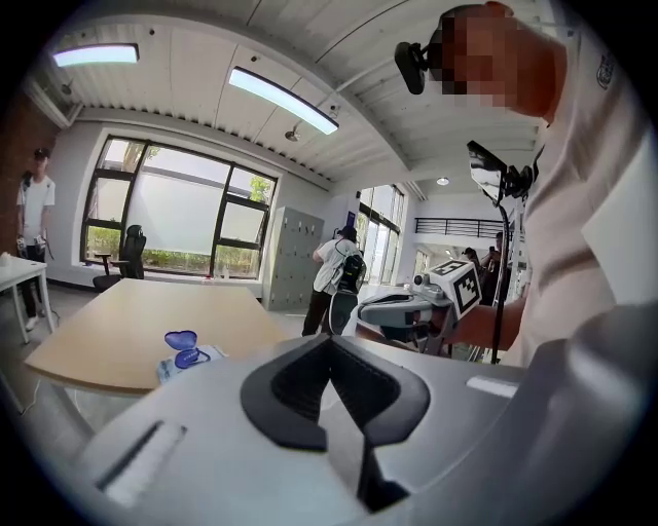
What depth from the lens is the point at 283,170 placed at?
2.967 metres

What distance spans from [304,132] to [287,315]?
3.150m

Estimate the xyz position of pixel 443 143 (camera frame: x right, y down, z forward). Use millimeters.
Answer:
(1601, -1615, 1530)

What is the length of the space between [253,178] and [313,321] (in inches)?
119.85

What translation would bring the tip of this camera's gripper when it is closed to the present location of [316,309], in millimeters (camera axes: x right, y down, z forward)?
(-150, 569, 1766)

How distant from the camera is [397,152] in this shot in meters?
1.883

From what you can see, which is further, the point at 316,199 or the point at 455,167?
the point at 316,199

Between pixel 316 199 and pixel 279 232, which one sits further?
pixel 316 199

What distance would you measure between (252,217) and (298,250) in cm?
124.8

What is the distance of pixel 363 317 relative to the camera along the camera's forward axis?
21.7 centimetres

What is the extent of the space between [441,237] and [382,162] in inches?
171.22

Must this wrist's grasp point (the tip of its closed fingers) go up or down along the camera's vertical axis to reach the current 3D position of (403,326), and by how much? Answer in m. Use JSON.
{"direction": "down", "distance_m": 0.043}

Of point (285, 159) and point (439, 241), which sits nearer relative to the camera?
point (285, 159)

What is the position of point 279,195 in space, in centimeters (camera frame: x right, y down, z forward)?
(-101.5, -135.3, 304.0)

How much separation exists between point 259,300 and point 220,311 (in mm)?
2558

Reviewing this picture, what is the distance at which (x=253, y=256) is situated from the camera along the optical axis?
10.402ft

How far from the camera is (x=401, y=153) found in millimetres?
1965

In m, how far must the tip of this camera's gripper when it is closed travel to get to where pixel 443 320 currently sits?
0.186

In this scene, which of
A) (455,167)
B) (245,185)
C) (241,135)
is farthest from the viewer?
(245,185)

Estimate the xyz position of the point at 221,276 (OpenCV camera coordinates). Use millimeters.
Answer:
(-2040, 327, 2642)

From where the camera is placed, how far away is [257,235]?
124.61 inches

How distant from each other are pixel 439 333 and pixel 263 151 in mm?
3457

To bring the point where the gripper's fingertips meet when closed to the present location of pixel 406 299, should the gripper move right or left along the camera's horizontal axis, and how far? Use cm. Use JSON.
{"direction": "right", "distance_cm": 12.7}

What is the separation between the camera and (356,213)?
4.577 m

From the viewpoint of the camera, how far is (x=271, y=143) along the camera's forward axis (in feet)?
7.696

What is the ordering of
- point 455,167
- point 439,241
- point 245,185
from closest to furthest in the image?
1. point 455,167
2. point 245,185
3. point 439,241

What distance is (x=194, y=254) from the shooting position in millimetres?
2401
